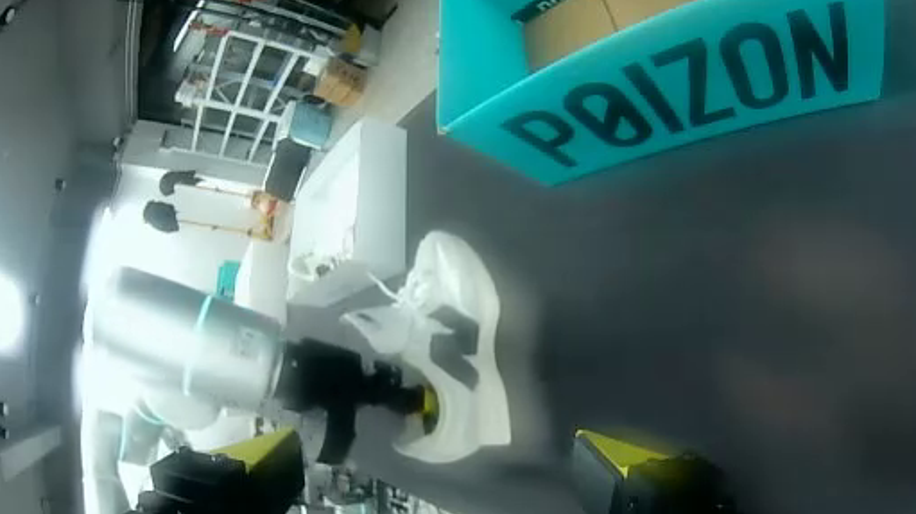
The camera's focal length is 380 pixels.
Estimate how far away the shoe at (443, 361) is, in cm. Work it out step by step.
Real size ~ 22.0 cm
Opposite edges: (408, 276), (478, 447)
Apparent size = sqrt((478 - 408)**2 + (447 - 276)**2) = 185 px
Distance from the camera = focal length * real size / apparent size = 380 * 22.0 / 185 = 45.2 cm
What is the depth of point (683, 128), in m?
0.253
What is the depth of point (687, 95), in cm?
21.2
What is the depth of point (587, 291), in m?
0.362
